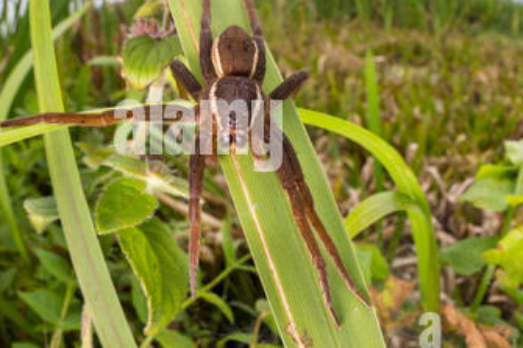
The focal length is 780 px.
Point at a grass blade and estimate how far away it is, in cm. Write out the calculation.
Position in the image: (2, 116)
Endpoints: (21, 253), (86, 3)
Size in pixels = sqrt((86 - 21)**2 + (253 - 3)**2) = 258 px
Real size ~ 5.9 cm
Depth = focal length * real size / size in pixels = 780 * 5.9 / 258 = 17.8 cm
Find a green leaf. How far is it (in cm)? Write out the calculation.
Position in the image: (403, 188)
Endpoints: (327, 114), (437, 309)
Size in pixels = sqrt((437 - 327)**2 + (309 - 114)**2) = 224 px
Real size ~ 4.4 cm
Depth = focal length * real size / size in pixels = 780 * 4.4 / 224 = 15.3 cm
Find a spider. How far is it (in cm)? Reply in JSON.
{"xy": [233, 134], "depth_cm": 11.8}
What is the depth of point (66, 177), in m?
0.127
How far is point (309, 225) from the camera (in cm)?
11.3
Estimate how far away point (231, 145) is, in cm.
11.7
